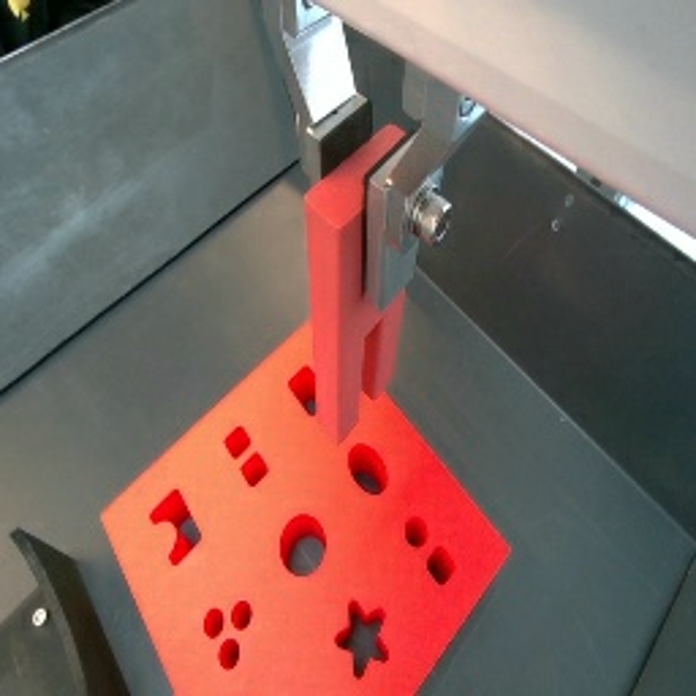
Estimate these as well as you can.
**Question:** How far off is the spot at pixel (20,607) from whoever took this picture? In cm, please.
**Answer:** 35.3 cm

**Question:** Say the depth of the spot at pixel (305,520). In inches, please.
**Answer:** 13.5 in

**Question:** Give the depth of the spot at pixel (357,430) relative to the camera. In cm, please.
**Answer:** 36.4 cm

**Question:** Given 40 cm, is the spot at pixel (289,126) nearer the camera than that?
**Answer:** no

